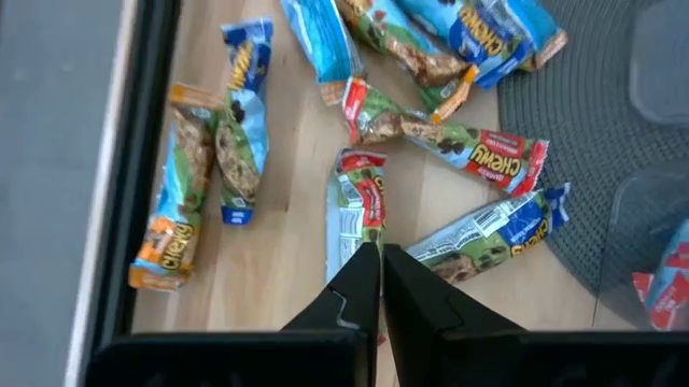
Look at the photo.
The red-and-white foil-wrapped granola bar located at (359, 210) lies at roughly 21 centimeters from the camera.
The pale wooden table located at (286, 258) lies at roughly 24 centimeters from the camera.
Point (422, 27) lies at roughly 23 centimeters from the camera.
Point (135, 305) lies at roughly 24 centimeters from the camera.
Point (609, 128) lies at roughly 23 centimeters from the camera.
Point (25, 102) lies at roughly 112 centimeters from the camera.
